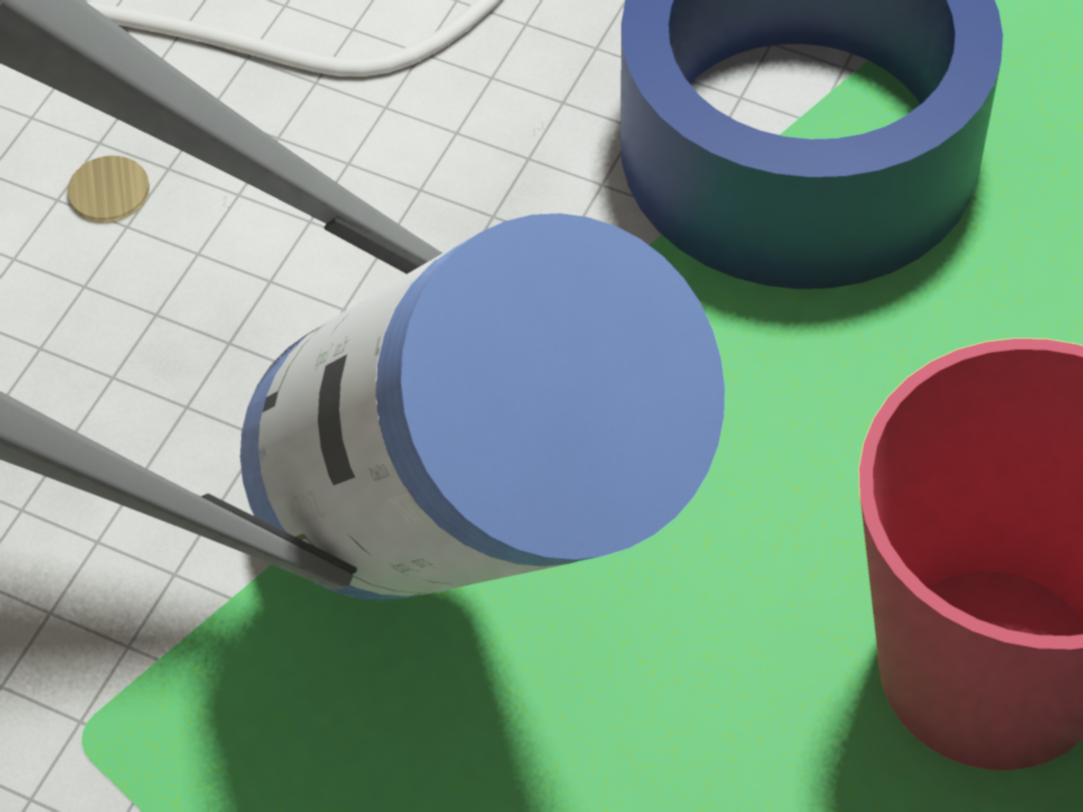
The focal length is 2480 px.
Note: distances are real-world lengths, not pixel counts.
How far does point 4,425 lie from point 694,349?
14.0 cm

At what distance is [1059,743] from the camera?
0.58 m

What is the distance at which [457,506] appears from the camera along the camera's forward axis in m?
0.46

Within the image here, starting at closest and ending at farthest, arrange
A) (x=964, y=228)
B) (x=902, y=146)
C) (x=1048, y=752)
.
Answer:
(x=1048, y=752)
(x=902, y=146)
(x=964, y=228)

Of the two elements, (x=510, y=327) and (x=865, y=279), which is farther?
(x=865, y=279)

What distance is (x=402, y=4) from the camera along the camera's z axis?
28.83 inches

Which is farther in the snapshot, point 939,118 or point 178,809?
point 939,118

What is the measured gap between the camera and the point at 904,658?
560 millimetres

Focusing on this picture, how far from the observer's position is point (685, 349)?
1.565 feet

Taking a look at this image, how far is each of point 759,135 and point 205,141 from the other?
17.0 centimetres

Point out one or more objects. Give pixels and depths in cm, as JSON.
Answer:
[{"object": "coin", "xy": [108, 189], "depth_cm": 69.3}]

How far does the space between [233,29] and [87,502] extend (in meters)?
0.17

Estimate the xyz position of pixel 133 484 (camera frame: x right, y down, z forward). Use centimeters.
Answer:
(-8.4, 1.6, 51.0)

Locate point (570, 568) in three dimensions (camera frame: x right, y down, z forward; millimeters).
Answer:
(7, 41, 624)

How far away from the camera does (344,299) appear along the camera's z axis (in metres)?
0.67

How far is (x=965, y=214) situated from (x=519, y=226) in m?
0.25

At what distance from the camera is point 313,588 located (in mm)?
622

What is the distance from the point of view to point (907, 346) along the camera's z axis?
2.164 ft
